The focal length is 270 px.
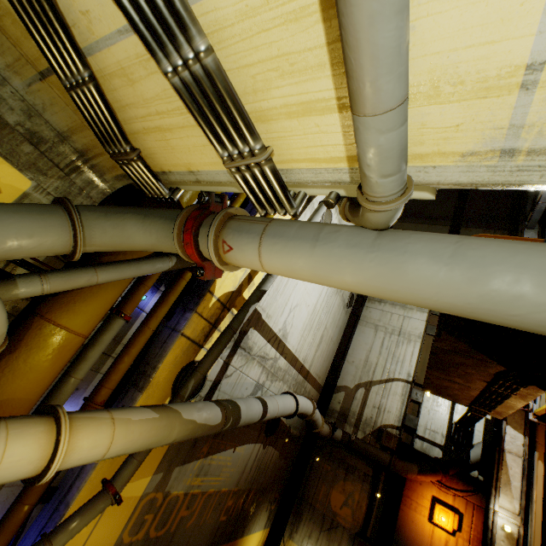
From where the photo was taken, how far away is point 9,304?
325cm

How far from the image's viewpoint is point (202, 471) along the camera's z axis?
622 centimetres

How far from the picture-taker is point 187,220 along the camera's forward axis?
8.84ft

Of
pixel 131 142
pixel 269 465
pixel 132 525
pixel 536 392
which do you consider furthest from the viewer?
pixel 269 465

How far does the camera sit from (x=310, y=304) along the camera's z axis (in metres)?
9.55

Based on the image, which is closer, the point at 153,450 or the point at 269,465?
the point at 153,450

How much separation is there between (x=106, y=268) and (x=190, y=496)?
571 centimetres

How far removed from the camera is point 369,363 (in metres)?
12.6

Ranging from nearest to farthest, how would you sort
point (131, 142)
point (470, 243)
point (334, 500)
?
point (470, 243) → point (131, 142) → point (334, 500)

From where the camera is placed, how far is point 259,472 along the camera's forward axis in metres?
8.69

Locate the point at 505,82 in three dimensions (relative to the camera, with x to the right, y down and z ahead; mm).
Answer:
(972, -797, 1142)

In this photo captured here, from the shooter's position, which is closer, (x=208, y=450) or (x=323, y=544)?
(x=208, y=450)

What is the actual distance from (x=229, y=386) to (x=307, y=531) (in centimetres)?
806

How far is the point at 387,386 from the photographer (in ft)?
38.7

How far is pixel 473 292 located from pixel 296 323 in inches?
298

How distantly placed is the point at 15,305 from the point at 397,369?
12.8 metres

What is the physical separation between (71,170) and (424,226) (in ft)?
54.9

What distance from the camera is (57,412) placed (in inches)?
100

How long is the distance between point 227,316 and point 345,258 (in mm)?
4442

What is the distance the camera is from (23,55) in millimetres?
2357

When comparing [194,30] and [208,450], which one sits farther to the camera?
[208,450]

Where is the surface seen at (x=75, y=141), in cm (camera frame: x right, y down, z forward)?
(-217, -145, 299)

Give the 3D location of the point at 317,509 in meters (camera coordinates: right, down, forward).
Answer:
(1.69, 8.93, 10.30)
